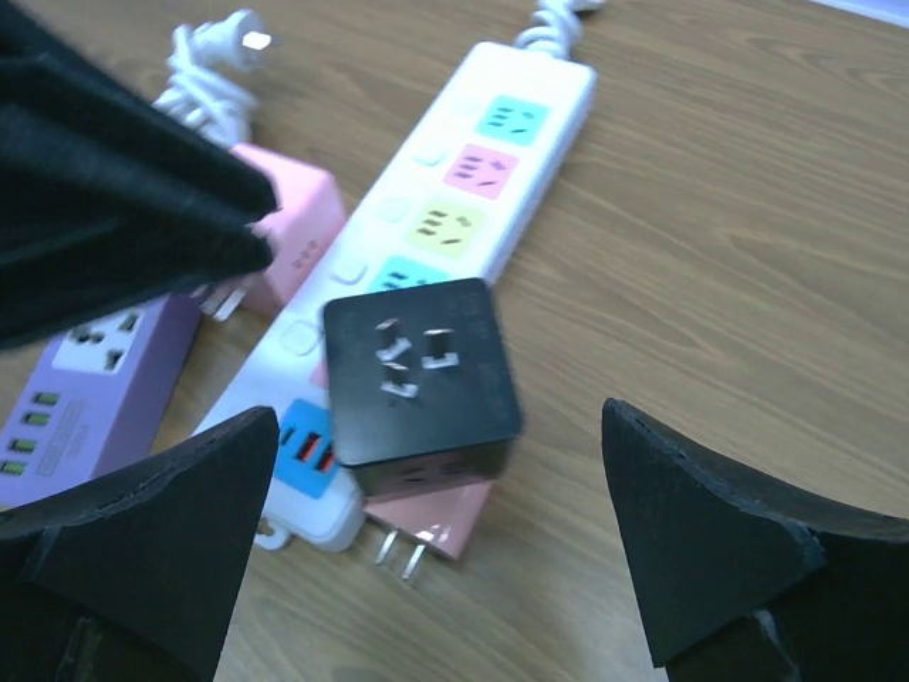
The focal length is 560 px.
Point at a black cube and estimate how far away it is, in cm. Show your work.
Pixel: (419, 385)
Edge pixels: (328, 404), (512, 375)
Span in the image = √((512 - 328)² + (404 - 375)²) = 186 px
Real span ≈ 5.9 cm
Depth = focal length · real span / span in the image = 560 · 5.9 / 186 = 17.8 cm
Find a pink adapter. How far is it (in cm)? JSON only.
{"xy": [462, 516], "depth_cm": 22.0}
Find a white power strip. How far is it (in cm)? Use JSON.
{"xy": [483, 158], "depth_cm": 30.1}
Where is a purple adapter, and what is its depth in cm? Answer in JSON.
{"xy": [100, 385], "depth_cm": 24.7}
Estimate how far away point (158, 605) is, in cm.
9.3
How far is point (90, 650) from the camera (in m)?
0.076
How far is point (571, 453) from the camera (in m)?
0.253
